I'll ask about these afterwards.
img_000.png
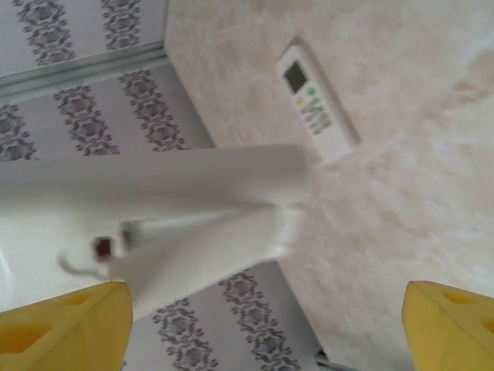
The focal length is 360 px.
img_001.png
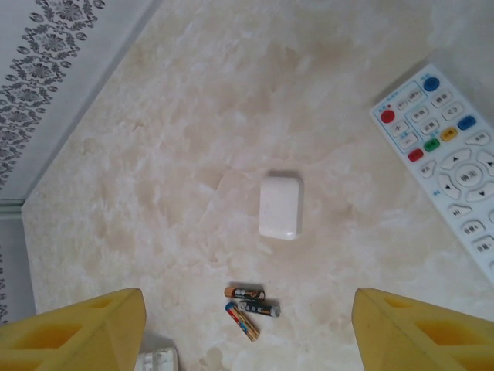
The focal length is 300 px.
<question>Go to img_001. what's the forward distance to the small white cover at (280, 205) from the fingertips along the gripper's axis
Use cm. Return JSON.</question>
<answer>{"result_cm": 16.1}</answer>
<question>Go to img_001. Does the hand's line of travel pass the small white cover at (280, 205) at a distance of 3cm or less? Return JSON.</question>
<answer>{"result": false}</answer>
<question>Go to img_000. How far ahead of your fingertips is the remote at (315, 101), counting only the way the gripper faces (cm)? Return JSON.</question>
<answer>{"result_cm": 30.6}</answer>
